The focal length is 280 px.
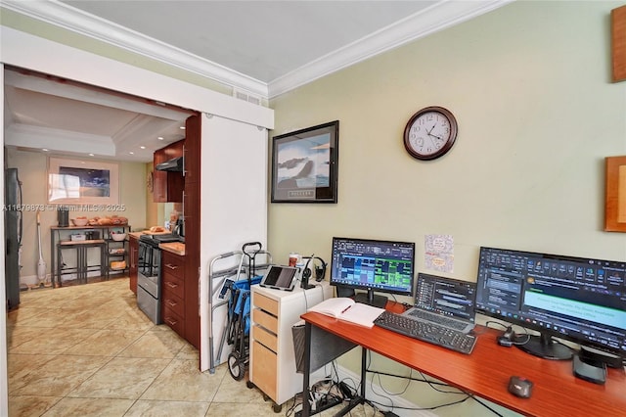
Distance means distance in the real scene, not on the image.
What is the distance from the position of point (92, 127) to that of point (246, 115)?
9.78 feet

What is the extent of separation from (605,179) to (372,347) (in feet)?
4.28

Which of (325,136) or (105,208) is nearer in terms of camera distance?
(325,136)

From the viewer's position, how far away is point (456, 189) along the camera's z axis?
66.1 inches

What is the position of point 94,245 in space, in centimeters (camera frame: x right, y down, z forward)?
(-404, 68, 510)

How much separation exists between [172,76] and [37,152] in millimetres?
4204

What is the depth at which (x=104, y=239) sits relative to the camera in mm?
5246

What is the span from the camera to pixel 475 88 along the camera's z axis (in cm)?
161

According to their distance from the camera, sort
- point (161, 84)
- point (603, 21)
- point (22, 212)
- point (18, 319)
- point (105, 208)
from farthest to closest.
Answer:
point (105, 208) → point (22, 212) → point (18, 319) → point (161, 84) → point (603, 21)

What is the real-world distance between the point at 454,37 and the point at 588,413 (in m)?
1.89

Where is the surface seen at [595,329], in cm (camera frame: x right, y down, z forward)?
(118, 50, 115)

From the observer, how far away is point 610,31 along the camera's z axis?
4.11 feet

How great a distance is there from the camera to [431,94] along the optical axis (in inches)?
70.4

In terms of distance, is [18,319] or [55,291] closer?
[18,319]

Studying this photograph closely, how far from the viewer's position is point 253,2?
5.49 feet

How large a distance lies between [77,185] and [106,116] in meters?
2.36

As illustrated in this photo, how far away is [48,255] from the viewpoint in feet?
15.8

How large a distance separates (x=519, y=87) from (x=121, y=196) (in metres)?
6.40

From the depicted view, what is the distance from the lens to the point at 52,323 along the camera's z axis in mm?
3281

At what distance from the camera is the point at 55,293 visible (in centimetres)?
433

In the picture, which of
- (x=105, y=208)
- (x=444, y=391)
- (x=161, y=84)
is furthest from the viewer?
(x=105, y=208)

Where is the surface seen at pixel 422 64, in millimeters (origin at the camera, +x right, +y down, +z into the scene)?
(723, -956, 1828)

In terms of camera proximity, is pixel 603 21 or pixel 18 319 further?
pixel 18 319
